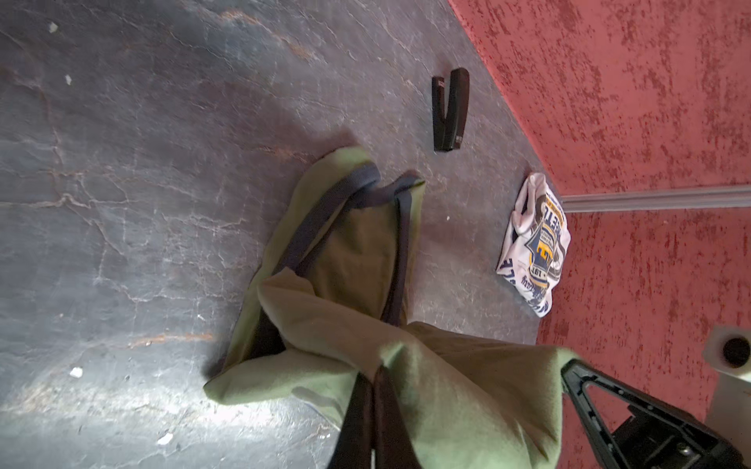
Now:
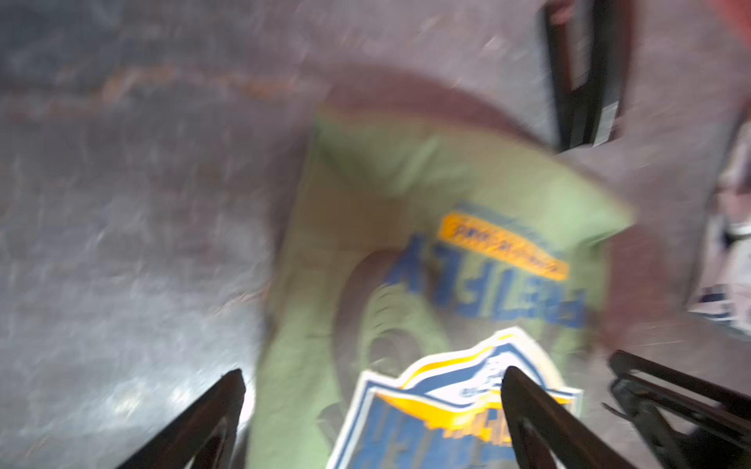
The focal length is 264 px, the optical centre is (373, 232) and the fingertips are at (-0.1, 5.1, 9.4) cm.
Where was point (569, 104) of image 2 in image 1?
[441, 125]
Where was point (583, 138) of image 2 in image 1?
[443, 141]
